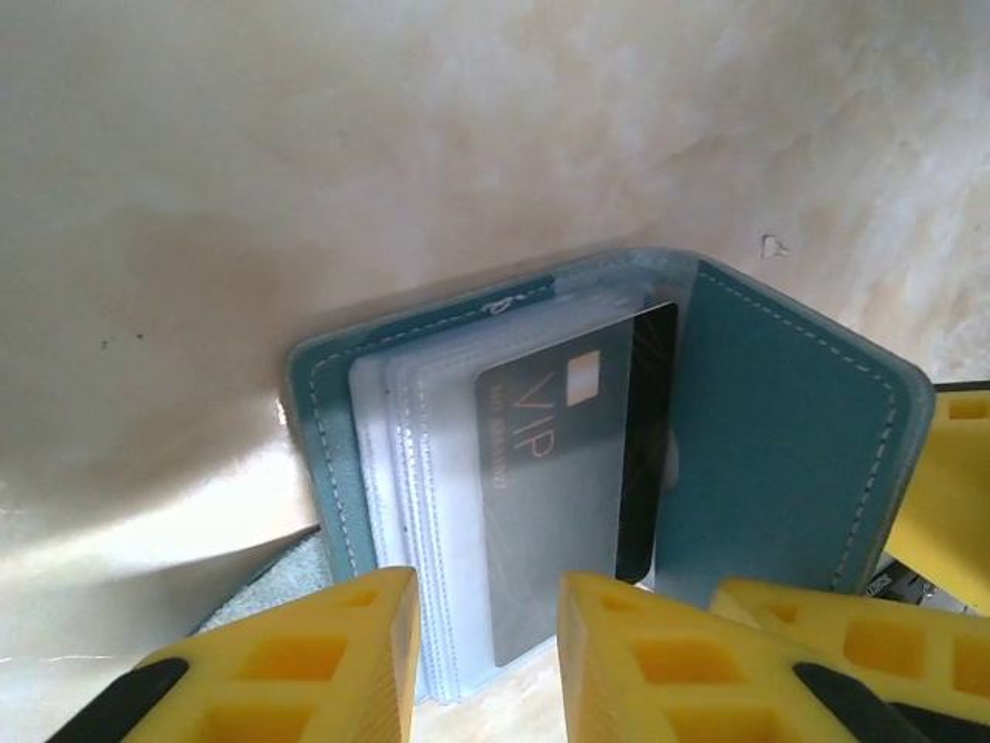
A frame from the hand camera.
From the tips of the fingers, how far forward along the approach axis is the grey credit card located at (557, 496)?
Approximately 0.043 meters.
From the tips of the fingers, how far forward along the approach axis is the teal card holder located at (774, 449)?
Approximately 0.032 meters.
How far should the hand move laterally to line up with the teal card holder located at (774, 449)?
About 0.056 meters to the right, I think.
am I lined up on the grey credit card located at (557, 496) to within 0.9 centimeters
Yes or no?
No.
